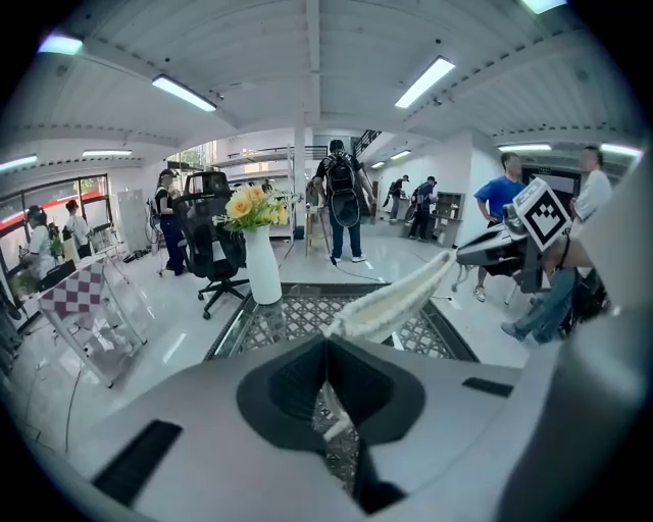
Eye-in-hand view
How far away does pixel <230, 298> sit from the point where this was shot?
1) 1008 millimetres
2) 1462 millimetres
2
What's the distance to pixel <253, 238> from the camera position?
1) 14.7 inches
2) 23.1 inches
1
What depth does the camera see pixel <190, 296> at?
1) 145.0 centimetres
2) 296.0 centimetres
1
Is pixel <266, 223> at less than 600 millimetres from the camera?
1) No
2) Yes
2
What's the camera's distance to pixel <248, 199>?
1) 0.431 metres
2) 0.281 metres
2
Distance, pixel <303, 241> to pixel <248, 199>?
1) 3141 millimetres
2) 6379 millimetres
1
